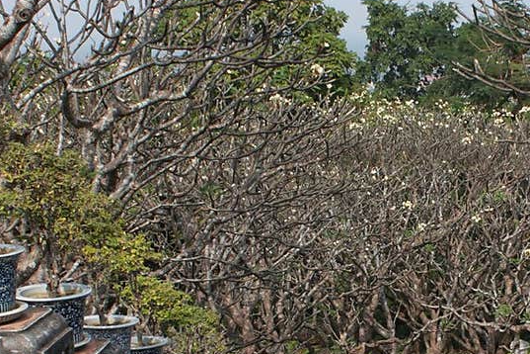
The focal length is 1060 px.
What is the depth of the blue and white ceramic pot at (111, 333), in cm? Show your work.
Opposite edges: (84, 328), (137, 328)
Real size ≈ 25.7 cm
Size in pixels = 137 - 84 = 53 px
Depth = focal length × real size / size in pixels = 1060 × 25.7 / 53 = 514.0 cm
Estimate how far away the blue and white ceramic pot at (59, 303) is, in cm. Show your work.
Opposite edges: (17, 295), (91, 295)
Real size ≈ 32.0 cm
Size in pixels = 91 - 17 = 74 px
Depth = focal length × real size / size in pixels = 1060 × 32.0 / 74 = 458.4 cm
